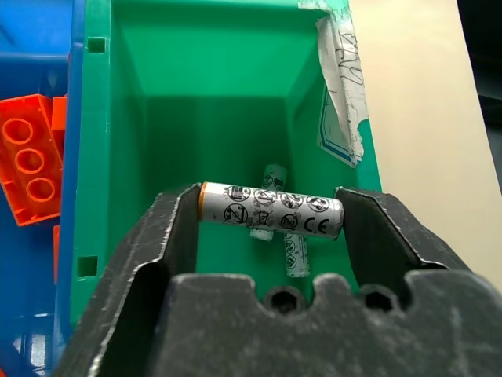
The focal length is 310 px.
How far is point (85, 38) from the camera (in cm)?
13.1
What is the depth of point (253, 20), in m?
0.157
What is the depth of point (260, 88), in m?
0.226
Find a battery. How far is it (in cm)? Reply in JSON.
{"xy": [271, 209], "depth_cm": 10.4}
